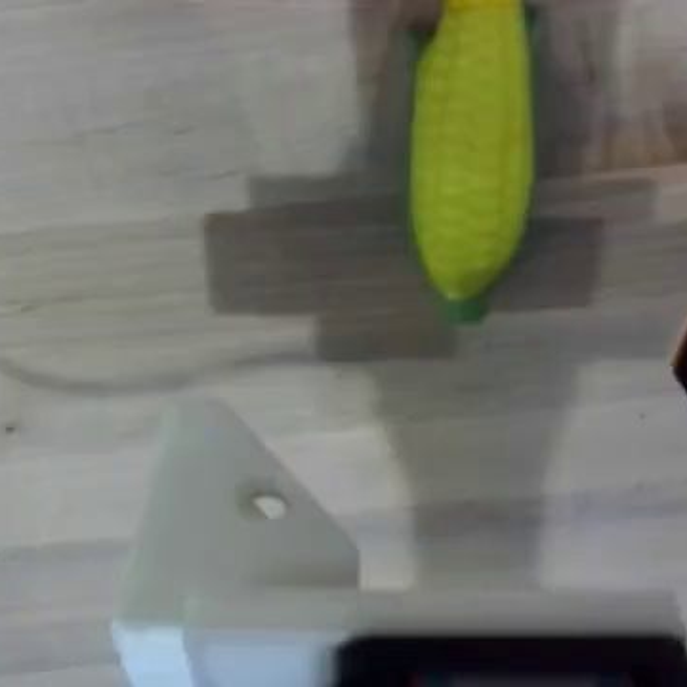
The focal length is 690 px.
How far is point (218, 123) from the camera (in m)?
0.203
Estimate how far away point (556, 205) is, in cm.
21.7
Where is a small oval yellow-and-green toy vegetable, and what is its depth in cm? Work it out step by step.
Location: (472, 153)
Endpoints: (411, 160), (533, 160)
Span in pixels = 533 - 411 = 122 px
Actual span ≈ 3.3 cm
Distance from the camera = focal length * actual span / span in pixels = 690 * 3.3 / 122 = 18.7 cm
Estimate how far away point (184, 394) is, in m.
0.243
